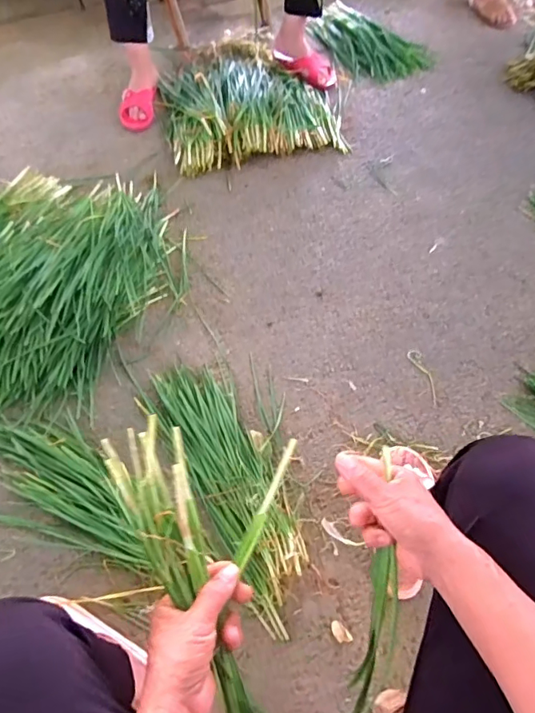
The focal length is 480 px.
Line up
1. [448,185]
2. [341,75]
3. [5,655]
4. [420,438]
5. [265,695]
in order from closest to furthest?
1. [5,655]
2. [265,695]
3. [420,438]
4. [448,185]
5. [341,75]

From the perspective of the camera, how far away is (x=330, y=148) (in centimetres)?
132.5

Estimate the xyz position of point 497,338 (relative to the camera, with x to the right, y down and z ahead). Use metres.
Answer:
(0.480, -0.038, 1.015)

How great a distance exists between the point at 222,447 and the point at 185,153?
809mm

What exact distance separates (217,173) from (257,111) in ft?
0.714

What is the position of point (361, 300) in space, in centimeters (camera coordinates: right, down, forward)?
(20.8, -12.4, 106.6)

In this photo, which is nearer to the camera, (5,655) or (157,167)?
(5,655)

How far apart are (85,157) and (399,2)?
1.405 metres

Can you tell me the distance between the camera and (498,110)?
1.415 m

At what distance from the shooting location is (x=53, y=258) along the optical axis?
98.0 cm

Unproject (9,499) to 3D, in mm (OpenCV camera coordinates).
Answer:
(-433, 241, 813)

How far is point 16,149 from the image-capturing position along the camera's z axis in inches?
51.61

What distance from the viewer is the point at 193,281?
42.65 inches

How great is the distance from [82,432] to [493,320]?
0.856m

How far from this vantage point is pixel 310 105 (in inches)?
54.88

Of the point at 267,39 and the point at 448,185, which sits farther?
the point at 267,39

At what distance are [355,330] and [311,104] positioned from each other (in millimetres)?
780

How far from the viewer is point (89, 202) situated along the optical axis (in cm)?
111.3

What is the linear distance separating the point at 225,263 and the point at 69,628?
833 mm

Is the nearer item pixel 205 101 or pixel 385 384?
pixel 385 384

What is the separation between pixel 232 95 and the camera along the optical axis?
1342mm

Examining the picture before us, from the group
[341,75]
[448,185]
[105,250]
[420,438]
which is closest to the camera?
[420,438]

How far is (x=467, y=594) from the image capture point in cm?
37.2
